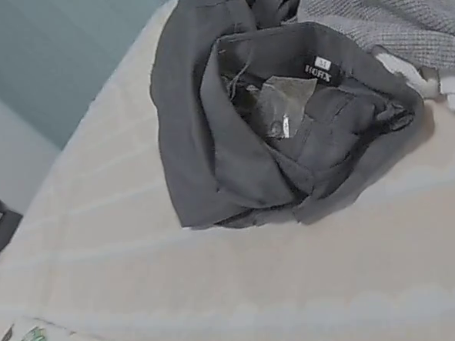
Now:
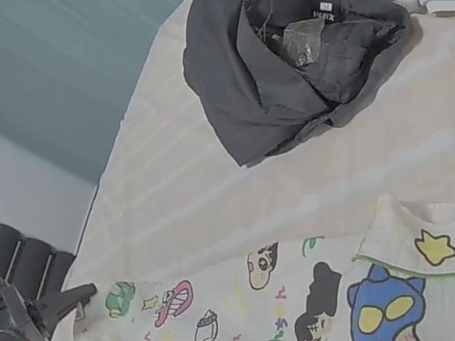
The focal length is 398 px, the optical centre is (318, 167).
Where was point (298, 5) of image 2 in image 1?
[288, 55]
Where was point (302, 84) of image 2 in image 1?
[268, 163]
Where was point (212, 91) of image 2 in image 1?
[167, 130]
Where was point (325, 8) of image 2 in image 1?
[321, 65]
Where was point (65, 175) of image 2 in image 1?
[35, 136]
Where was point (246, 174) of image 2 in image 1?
[187, 237]
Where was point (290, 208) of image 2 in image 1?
[223, 310]
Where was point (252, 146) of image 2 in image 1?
[198, 210]
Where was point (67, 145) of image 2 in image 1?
[45, 107]
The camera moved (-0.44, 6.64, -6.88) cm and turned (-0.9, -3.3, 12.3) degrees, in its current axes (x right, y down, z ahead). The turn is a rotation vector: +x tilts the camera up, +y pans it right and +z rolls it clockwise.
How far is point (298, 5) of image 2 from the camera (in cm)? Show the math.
Same point in image 1: (288, 55)
Lens distortion: too large to triangulate
Depth ~ 33.2 cm
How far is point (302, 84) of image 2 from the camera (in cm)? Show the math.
Same point in image 1: (268, 163)
Lens distortion: small
With the camera's turn undone = (268, 163) rotated by (0.9, 3.3, -12.3) degrees = (291, 165)
Parallax in y = 165 - 84 = 81 px
Pixels from centre = 165 - 167 = -2 px
Depth = (focal length * move down - pixels from centre * move ahead) / parallax = (398 * 6.64 - (-2) * (-6.88)) / 81 = (2642.72 - 13.76) / 81 = 2628.96 / 81 = 32.5 cm
